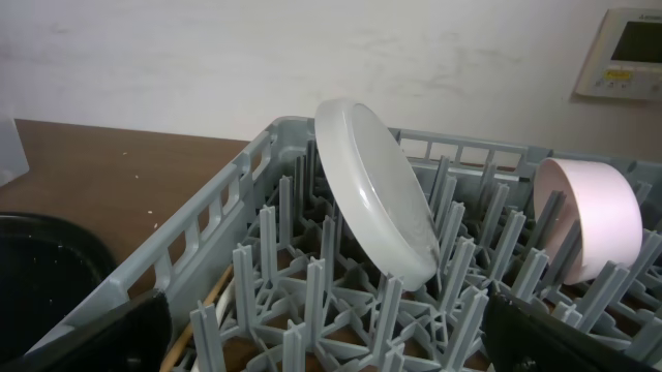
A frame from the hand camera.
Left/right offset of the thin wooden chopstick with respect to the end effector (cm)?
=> Best guess: 10.8 centimetres to the left.
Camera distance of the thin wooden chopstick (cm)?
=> 24.0 centimetres, roughly.
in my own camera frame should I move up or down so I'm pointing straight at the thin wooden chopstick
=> Down, as the camera sees it.
